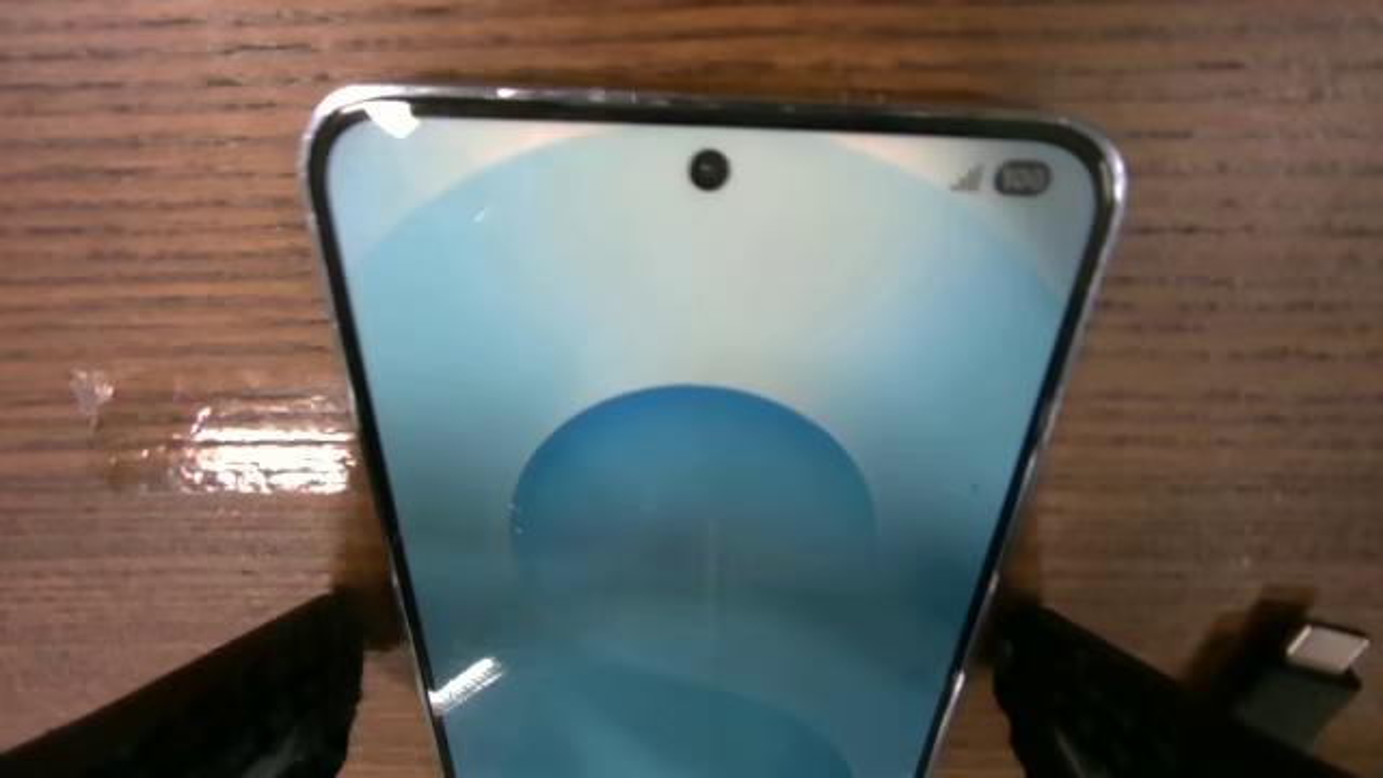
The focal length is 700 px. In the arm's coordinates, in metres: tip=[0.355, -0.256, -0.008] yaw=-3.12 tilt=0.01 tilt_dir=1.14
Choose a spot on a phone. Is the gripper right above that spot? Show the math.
Phone: at (714, 310)
Where the gripper would land: (686, 638)
Gap right in the picture ≈ 0.002 m
Gap up in the picture ≈ 0.050 m
Picture right, in the arm's axes = (cos(yaw), sin(yaw)) = (cos(-3.12), sin(-3.12)) = (-1.000, -0.022)
Picture up, in the arm's axes = (-sin(yaw), cos(yaw)) = (0.022, -1.000)
Move = gap right × picture right + gap up × picture up = 0.002 × (-1.000, -0.022) + 0.050 × (0.022, -1.000) = (-0.001, -0.050) m
New position = tip + move = (0.355, -0.256) + (-0.001, -0.050) = (0.354, -0.306) m
Length of the move = √((-0.001)² + (-0.050)²) = 0.050 m
Lined up (within 0.02 m)? 0.050 ≥ 0.02, so no
